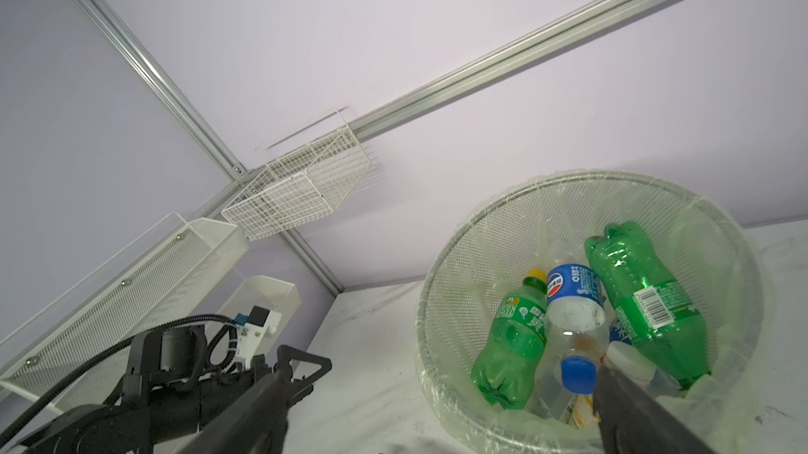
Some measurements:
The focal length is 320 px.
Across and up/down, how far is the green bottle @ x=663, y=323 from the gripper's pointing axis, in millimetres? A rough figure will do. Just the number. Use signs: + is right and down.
192, 121

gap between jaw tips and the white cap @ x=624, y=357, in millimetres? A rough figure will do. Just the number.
280

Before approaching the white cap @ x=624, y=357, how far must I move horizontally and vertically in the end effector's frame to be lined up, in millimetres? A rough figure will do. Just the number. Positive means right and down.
172, 164

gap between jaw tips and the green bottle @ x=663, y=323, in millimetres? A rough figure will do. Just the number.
270

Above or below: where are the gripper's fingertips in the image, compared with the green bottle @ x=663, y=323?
below

